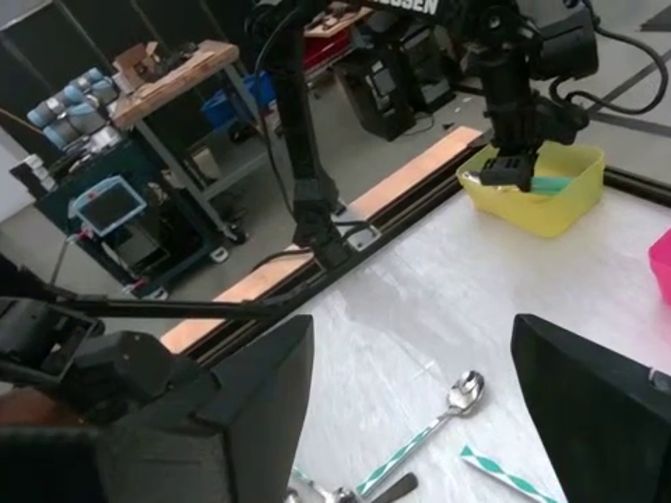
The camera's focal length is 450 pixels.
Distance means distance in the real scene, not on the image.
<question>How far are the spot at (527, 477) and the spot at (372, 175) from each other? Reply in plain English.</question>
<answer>As the crow flies, the spot at (527, 477) to the spot at (372, 175) is 249.1 cm.</answer>
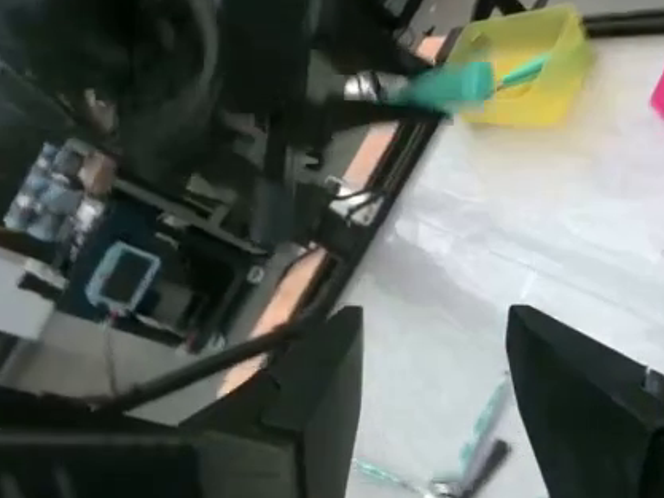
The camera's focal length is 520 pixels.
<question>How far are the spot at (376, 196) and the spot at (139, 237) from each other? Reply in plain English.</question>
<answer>As the crow flies, the spot at (376, 196) to the spot at (139, 237) is 222.1 cm.</answer>
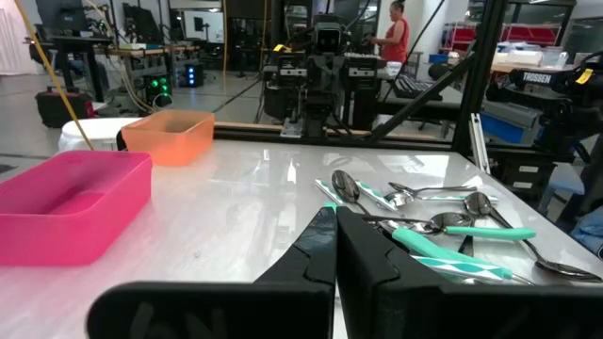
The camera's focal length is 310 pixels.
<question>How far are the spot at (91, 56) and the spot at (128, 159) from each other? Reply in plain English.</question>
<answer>As the crow flies, the spot at (91, 56) to the spot at (128, 159) is 366.0 cm.</answer>
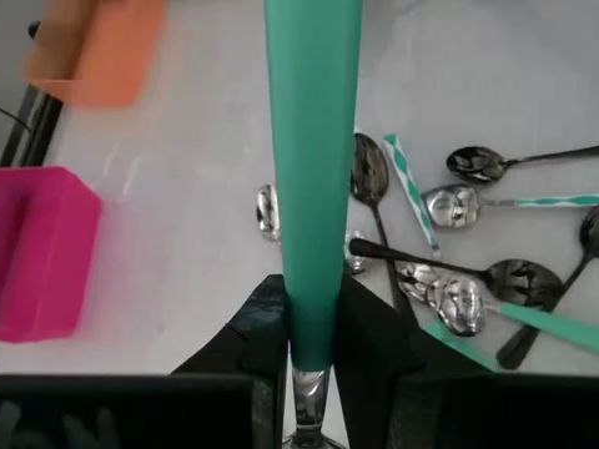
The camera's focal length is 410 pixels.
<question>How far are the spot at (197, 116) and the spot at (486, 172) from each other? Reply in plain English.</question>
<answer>As the crow flies, the spot at (197, 116) to the spot at (486, 172) is 31.7 cm.</answer>
